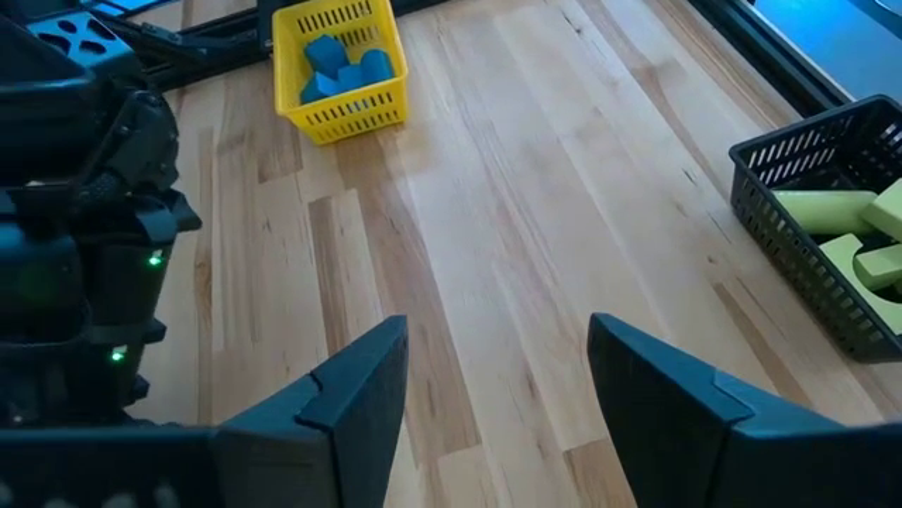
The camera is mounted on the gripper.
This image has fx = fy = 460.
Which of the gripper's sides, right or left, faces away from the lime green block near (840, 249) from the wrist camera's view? left
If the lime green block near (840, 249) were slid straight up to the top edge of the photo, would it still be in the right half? yes
